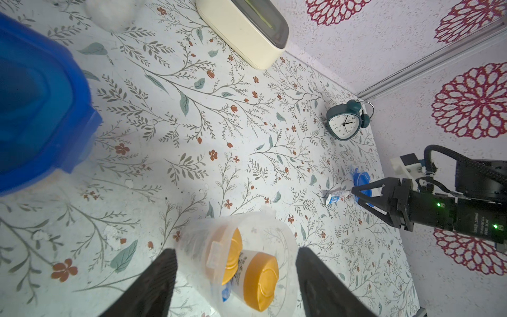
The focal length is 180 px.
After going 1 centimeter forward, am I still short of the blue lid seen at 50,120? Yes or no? Yes.
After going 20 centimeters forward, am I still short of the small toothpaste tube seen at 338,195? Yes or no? Yes.
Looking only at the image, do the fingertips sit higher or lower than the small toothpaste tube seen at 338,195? Lower.
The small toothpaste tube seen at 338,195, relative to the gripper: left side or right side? Right.
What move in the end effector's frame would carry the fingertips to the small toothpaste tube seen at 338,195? Right 24.7 centimeters, down 19.4 centimeters and forward 29.5 centimeters.
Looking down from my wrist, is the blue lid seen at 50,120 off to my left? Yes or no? Yes.
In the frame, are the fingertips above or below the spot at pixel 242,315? Above.
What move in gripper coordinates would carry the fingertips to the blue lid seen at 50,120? Left 9.6 centimeters, up 6.3 centimeters and forward 2.5 centimeters.
